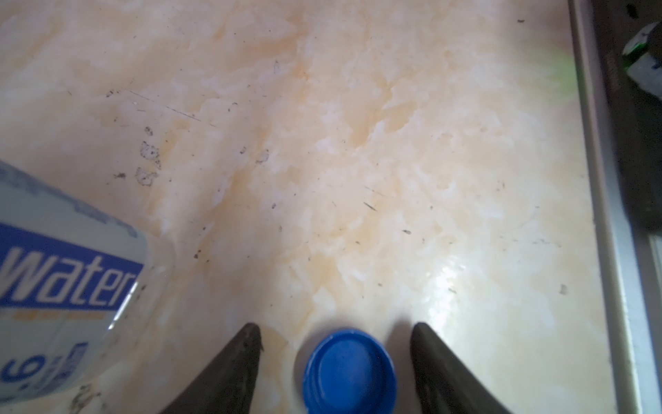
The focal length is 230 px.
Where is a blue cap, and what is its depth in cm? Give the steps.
Location: (350, 384)
Edges: (305, 371), (394, 371)
Apparent size = 394 - 305 = 89 px
Physical size ≈ 3.4 cm
Distance = focal length × physical size / apparent size = 230 × 3.4 / 89 = 8.8 cm
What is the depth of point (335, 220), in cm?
11.6
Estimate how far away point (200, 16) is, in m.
0.180
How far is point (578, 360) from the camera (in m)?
0.094
